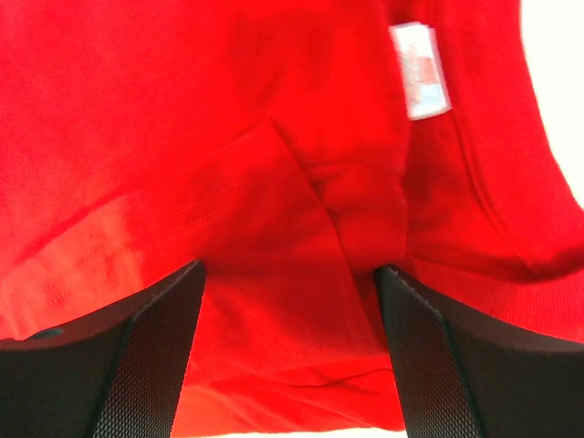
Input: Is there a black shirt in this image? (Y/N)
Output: N
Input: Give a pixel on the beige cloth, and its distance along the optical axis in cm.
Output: This photo doesn't show any beige cloth.
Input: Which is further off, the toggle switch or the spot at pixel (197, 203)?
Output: I don't see the toggle switch anywhere in the frame.
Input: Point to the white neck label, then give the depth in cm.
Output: (420, 71), 11 cm
